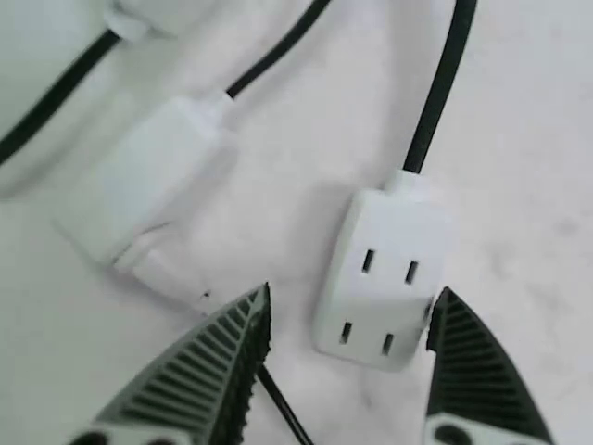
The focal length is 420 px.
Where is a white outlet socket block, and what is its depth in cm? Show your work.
Position in the image: (380, 278)
Opposite edges: (357, 361), (415, 173)
Apparent span = √((415 − 357)² + (361 − 173)²) = 197 px
Real span ≈ 5.8 cm
Distance = focal length × real span / apparent span = 420 × 5.8 / 197 = 12.4 cm
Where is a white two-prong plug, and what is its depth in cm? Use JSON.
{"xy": [170, 270], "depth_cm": 11.8}
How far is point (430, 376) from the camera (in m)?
0.140
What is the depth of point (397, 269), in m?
0.119
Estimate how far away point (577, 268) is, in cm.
13.0
